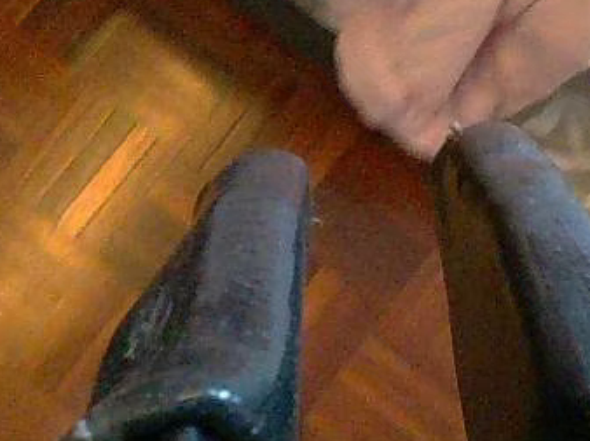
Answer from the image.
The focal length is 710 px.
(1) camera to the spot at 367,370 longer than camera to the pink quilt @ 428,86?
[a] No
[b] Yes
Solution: b
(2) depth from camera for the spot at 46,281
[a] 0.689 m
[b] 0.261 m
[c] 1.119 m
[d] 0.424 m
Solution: a
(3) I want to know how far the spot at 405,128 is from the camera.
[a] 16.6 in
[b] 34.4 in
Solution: a
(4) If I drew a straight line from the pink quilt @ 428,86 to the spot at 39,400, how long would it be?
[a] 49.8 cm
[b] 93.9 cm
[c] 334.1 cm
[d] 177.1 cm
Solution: a
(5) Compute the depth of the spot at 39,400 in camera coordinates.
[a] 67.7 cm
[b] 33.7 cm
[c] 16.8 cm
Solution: a
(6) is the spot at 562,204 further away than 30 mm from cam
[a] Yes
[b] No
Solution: a
